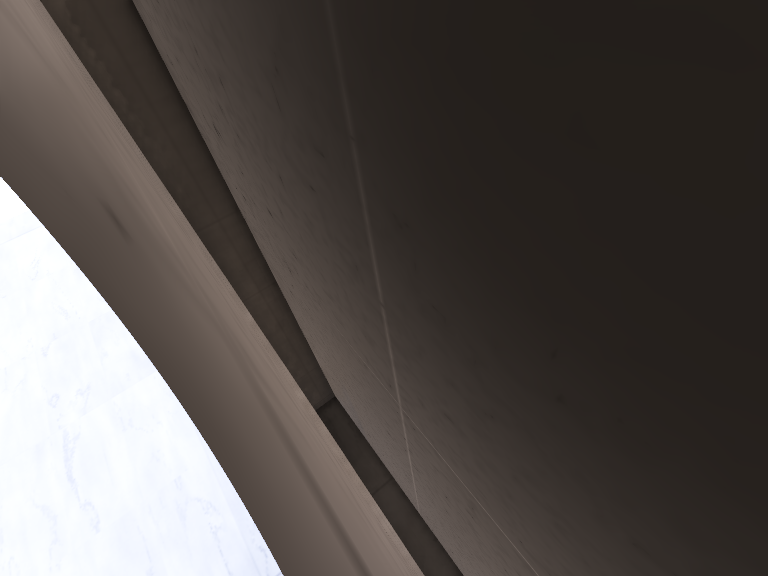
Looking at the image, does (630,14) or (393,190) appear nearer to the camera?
(630,14)

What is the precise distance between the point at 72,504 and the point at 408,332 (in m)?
2.24

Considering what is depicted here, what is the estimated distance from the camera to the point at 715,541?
184mm

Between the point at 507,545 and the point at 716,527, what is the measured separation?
46.8cm

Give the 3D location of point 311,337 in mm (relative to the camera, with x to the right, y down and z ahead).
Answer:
(-241, 164, 1315)

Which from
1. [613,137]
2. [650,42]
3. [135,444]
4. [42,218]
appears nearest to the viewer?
[42,218]

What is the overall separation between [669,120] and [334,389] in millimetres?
1779

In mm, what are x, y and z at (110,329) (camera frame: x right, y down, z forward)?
(-1656, 251, 2398)

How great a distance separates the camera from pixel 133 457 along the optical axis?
1916mm

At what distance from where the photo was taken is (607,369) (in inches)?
7.11

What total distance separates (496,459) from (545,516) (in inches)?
2.41

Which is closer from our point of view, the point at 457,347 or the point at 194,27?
the point at 457,347

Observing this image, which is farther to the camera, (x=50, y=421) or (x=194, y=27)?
(x=50, y=421)

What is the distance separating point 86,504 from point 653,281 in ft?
7.96

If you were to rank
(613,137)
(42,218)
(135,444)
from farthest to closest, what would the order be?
(135,444)
(613,137)
(42,218)

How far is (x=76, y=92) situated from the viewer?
3.12 inches

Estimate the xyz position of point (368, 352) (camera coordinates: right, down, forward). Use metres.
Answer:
(-0.025, 0.103, 0.634)

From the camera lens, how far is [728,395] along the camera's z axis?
5.36 inches

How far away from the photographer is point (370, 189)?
0.29 metres

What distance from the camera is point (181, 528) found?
5.613ft

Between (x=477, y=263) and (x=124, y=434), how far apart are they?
7.715 ft

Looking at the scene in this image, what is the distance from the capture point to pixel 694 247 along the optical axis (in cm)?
11.8

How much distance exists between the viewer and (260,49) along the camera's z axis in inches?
12.31
